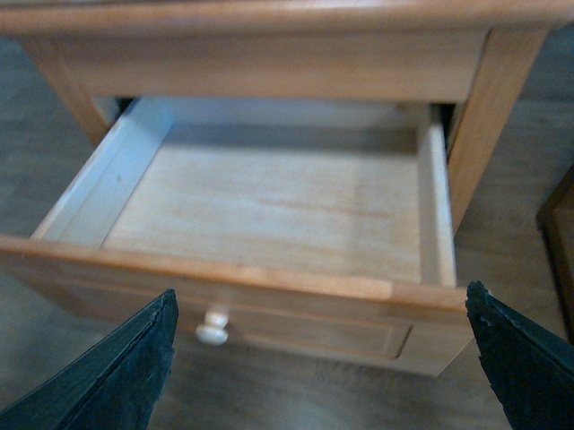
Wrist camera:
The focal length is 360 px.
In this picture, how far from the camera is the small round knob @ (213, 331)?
27.3 centimetres
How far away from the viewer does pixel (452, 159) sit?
35.3 centimetres
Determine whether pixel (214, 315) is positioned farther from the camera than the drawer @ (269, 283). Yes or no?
yes
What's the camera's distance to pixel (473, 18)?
23.9 centimetres
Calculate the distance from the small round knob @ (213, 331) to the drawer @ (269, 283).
8.1 centimetres
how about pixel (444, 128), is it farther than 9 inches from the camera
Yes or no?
yes
